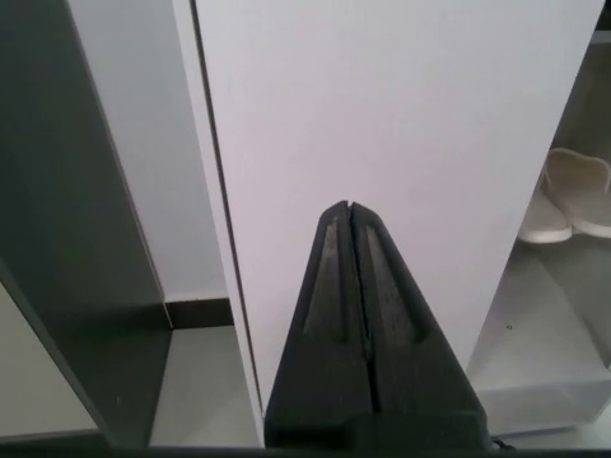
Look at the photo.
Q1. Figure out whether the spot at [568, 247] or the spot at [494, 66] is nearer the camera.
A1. the spot at [494, 66]

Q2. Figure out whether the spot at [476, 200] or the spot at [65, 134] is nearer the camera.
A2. the spot at [476, 200]

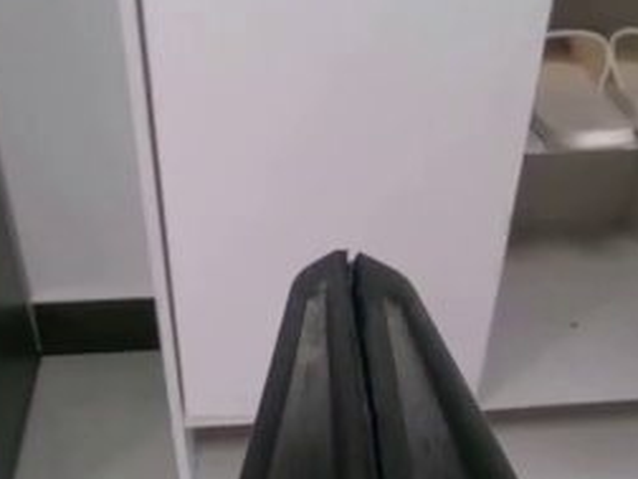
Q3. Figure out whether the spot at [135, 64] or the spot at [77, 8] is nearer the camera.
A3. the spot at [135, 64]

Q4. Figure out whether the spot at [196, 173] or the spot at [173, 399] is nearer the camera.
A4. the spot at [196, 173]

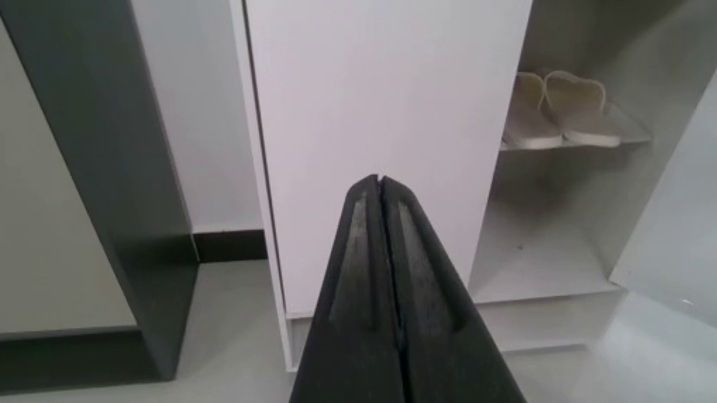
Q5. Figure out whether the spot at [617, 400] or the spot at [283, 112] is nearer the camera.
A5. the spot at [283, 112]

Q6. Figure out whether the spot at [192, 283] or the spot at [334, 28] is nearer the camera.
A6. the spot at [334, 28]

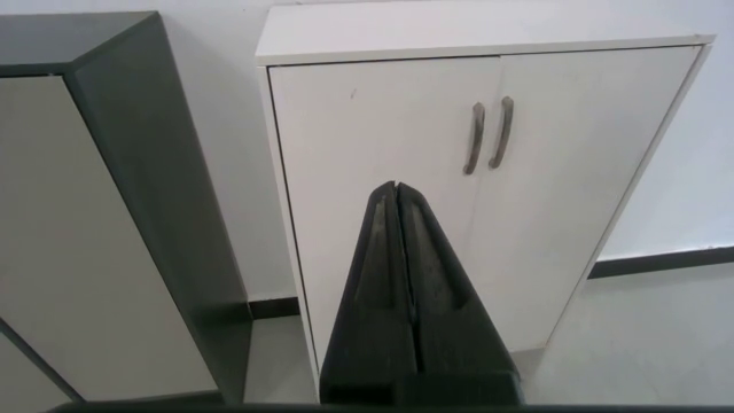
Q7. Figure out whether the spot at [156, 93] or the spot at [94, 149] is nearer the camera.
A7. the spot at [94, 149]

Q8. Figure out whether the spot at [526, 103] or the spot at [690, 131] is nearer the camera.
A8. the spot at [526, 103]

